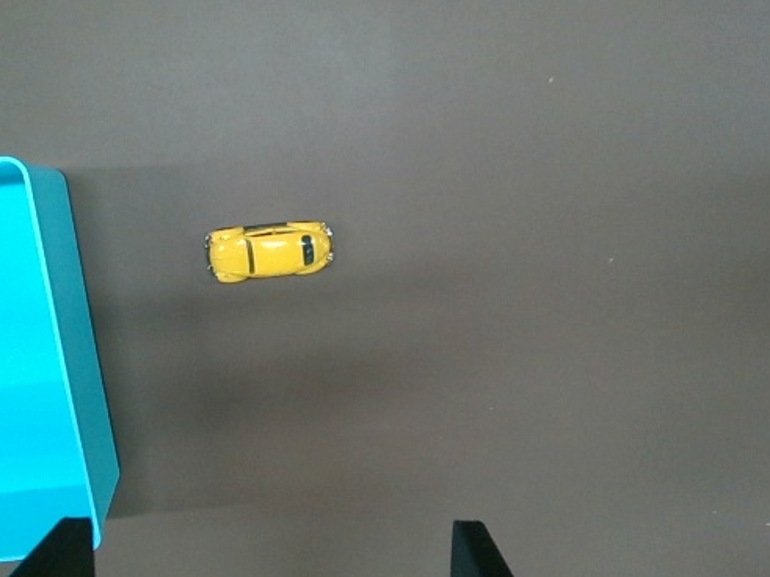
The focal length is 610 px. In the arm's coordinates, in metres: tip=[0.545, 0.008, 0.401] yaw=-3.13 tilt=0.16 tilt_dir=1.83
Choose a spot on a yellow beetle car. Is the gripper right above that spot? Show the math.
Yellow beetle car: pixel (279, 250)
Spot straight below the gripper: (283, 271)
Gap right in the image ≈ -0.002 m
Gap up in the image ≈ 0.020 m
Image right, in the arm's axes = (cos(yaw), sin(yaw)) = (cos(-3.13), sin(-3.13)) = (-1.000, -0.012)
Image up, in the arm's axes = (-sin(yaw), cos(yaw)) = (0.012, -1.000)
Move = gap right * image right + gap up * image up = -0.002 * (-1.000, -0.012) + 0.020 * (0.012, -1.000) = (0.002, -0.020) m
New position = tip + move = (0.545, 0.008) + (0.002, -0.020) = (0.547, -0.012) m
Length of the move = sqrt(0.002^2 + (-0.020)^2) = 0.02010 m
Lined up (within 0.02 m)? 0.02010 >= 0.02, so no
